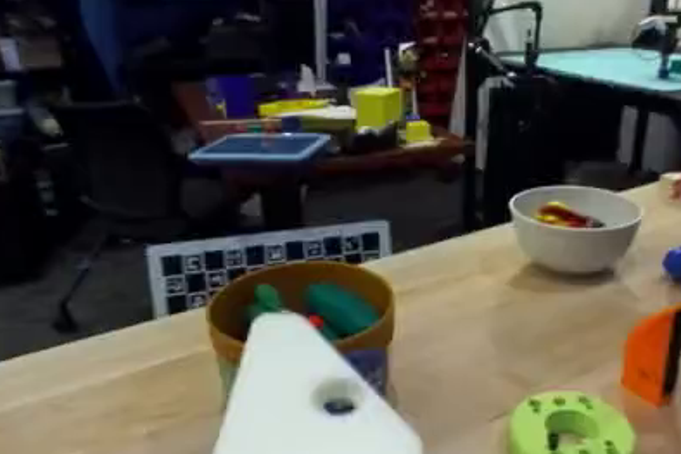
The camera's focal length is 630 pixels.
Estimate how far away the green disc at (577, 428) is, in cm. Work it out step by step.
Real size: about 8.7 cm
Opposite edges: (509, 428), (631, 428)
Apparent size = 631 - 509 = 122 px
Depth = focal length * real size / apparent size = 630 * 8.7 / 122 = 44.9 cm
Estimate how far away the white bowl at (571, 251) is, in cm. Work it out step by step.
Real size: about 12.7 cm
Opposite edges: (513, 224), (632, 234)
Apparent size = sqrt((632 - 513)^2 + (234 - 224)^2) = 119 px
Depth = focal length * real size / apparent size = 630 * 12.7 / 119 = 67.2 cm
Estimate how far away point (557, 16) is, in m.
3.535
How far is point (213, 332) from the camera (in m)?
0.438
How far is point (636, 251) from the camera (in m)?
0.789
